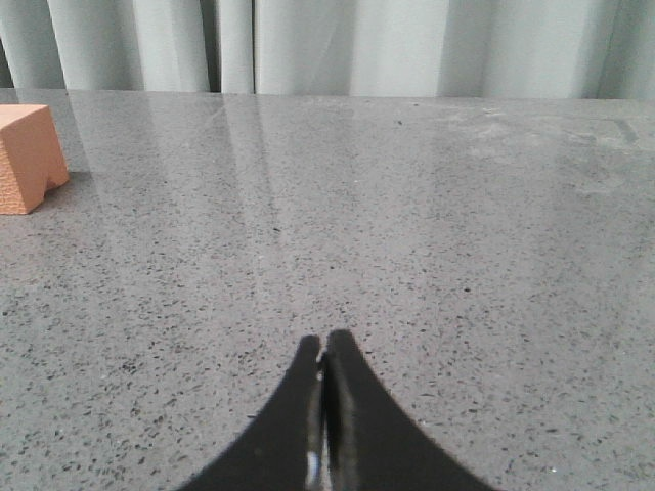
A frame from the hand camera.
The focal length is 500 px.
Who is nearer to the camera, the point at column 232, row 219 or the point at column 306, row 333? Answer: The point at column 306, row 333
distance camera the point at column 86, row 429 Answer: Roughly 19.2 cm
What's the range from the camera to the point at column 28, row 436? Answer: Roughly 18.9 cm
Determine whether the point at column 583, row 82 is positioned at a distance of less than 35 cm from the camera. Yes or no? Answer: No
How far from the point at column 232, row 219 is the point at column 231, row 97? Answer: Roughly 34.1 cm
